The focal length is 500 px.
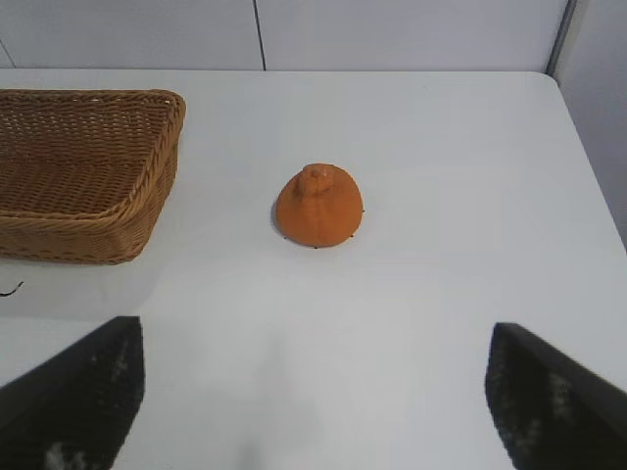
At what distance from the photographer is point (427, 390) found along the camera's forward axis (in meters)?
0.37

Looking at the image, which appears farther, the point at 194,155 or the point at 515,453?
the point at 194,155

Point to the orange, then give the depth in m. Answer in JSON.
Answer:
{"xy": [319, 206], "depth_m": 0.463}

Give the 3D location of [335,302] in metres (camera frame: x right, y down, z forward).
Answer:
(0.016, 0.066, 0.424)

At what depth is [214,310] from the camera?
42.0 cm

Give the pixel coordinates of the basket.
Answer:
(88, 210)

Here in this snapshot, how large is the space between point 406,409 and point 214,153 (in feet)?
1.15

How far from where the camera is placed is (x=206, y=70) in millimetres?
702

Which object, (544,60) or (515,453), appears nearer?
(515,453)

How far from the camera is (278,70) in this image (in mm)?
697

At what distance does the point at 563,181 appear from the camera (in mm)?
524

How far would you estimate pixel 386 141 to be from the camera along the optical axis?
1.903 feet

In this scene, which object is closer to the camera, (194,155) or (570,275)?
(570,275)

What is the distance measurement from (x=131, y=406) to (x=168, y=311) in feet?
1.04

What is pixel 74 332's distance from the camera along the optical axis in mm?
409

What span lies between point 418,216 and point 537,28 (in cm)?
32.4

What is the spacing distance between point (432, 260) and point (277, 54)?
37.7cm

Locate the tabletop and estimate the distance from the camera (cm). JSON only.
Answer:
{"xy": [441, 176], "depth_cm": 53.4}

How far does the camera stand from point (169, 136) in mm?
478

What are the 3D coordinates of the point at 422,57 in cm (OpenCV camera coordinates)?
(14.0, -22.1, 66.8)
